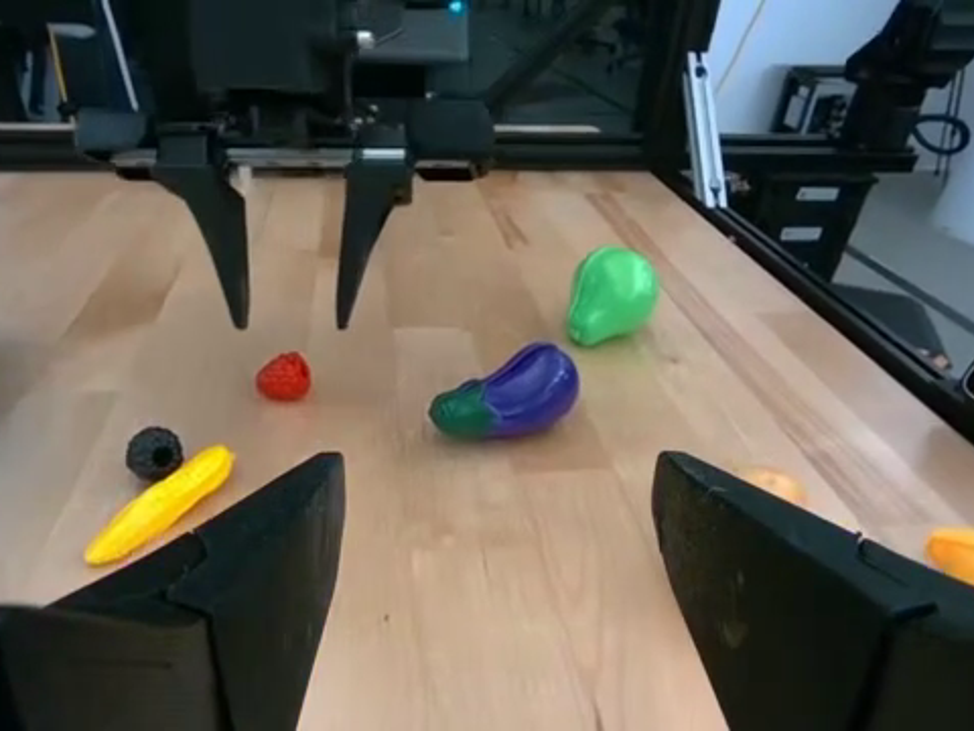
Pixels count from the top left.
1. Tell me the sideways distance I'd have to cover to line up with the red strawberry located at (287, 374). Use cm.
8.0 cm left
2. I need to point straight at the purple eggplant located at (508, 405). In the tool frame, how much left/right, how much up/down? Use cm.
2.4 cm right and 5.7 cm down
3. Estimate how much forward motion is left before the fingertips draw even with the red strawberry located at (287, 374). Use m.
0.201 m
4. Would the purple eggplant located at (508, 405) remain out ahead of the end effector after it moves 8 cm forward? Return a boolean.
true
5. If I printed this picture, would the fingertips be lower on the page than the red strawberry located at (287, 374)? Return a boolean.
true
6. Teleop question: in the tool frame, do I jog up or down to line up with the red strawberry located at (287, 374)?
down
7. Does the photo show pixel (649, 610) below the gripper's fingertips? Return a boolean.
true
